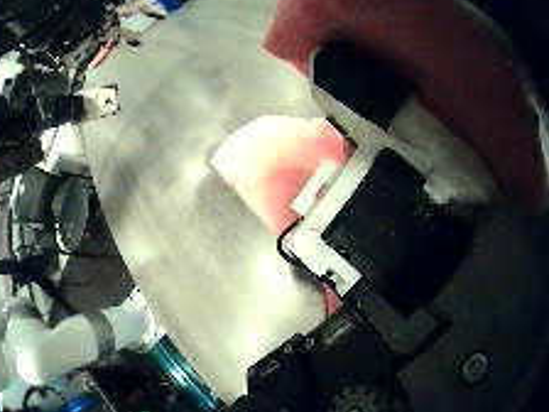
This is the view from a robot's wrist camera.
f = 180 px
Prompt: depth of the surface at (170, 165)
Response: 0.29 m

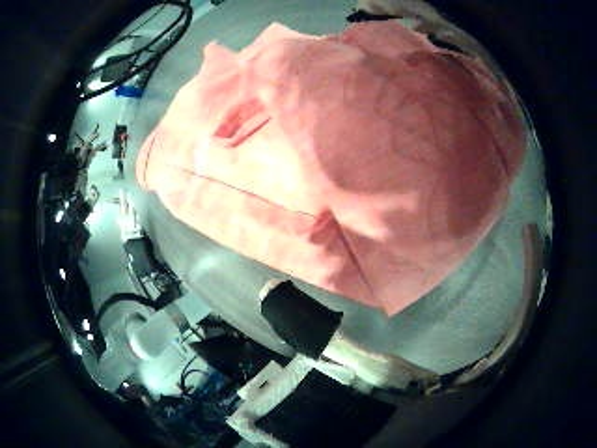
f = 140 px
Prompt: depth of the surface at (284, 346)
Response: 0.19 m

